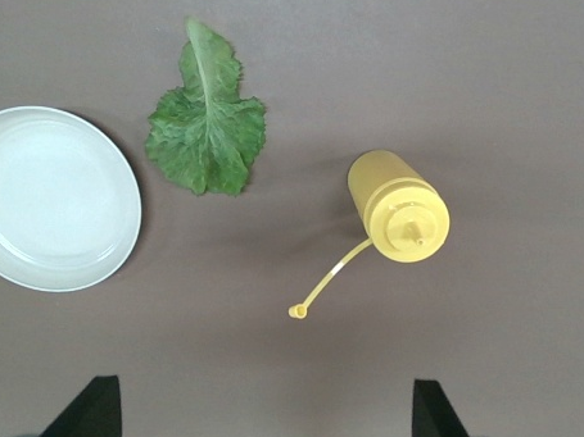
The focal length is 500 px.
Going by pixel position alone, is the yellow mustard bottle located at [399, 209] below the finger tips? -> no
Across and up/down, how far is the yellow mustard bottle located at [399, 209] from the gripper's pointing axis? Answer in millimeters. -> right: 83 millimeters, up: 37 millimeters
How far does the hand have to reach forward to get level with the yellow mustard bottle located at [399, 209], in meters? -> 0.210 meters
